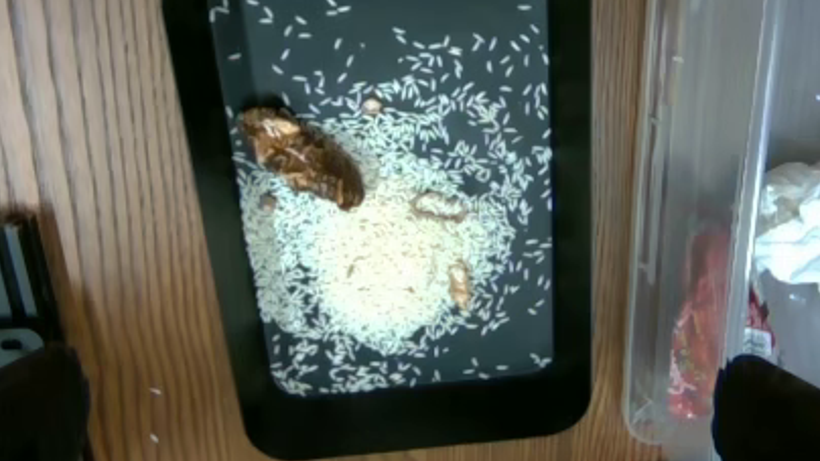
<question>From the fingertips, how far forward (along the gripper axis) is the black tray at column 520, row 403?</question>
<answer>The black tray at column 520, row 403: 21.6 centimetres.</answer>
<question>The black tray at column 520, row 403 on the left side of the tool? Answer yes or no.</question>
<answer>No.</answer>
